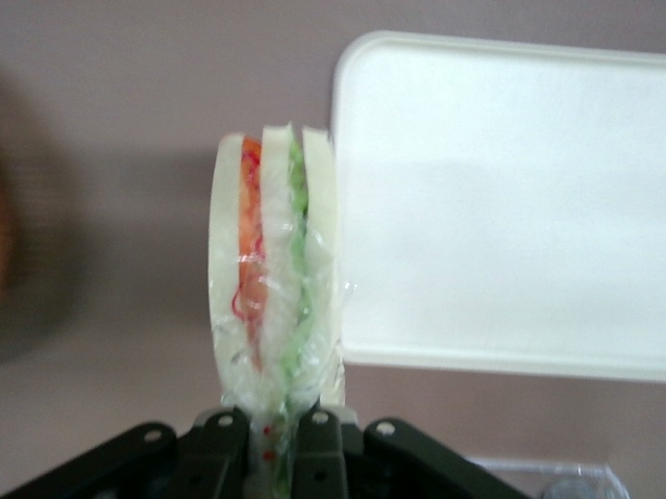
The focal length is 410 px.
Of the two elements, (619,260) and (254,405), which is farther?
(619,260)

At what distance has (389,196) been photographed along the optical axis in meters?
0.327

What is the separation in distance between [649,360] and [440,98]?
1.031 ft

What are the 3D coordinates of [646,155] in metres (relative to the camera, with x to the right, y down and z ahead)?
(0.247, -0.074, 0.316)

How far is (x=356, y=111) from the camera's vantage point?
308mm

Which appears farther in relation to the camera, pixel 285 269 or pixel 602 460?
pixel 602 460

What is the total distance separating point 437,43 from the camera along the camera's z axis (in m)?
0.293

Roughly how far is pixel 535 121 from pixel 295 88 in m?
0.185

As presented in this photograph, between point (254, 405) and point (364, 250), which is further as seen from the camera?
point (364, 250)

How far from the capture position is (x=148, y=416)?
1.319ft

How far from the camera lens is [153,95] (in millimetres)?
308

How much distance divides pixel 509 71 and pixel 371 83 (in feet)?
0.335

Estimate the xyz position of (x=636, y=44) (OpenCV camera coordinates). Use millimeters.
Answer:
(220, -149, 293)

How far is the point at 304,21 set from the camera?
29.1 centimetres

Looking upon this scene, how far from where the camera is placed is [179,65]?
30.1 centimetres

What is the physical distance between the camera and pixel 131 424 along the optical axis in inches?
15.96

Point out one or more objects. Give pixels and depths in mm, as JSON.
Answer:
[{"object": "sandwich", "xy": [275, 281], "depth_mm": 139}, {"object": "tray", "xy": [499, 207], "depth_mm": 329}]

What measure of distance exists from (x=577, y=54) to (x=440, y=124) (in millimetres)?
109
